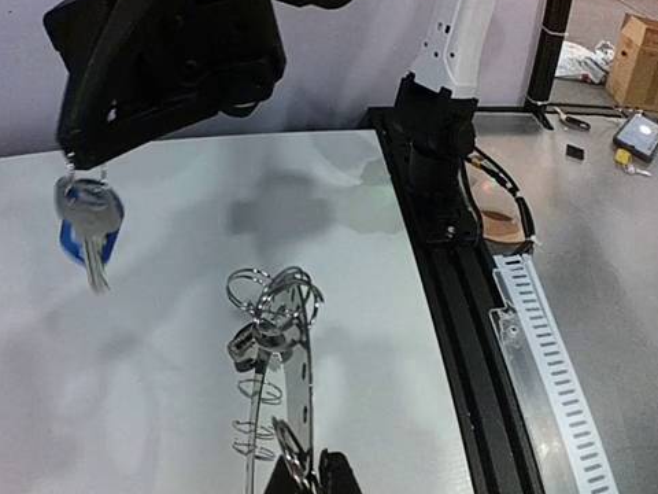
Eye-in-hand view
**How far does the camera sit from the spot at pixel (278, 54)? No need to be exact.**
The camera is 19 cm from the spot at pixel (278, 54).

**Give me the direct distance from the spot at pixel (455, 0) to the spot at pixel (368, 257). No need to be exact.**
~28 cm

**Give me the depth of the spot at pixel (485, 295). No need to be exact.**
47 cm.

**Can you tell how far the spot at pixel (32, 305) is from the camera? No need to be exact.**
Estimated at 44 cm.

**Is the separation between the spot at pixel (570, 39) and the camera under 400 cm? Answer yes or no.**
yes

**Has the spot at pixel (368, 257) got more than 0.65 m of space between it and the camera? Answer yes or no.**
no

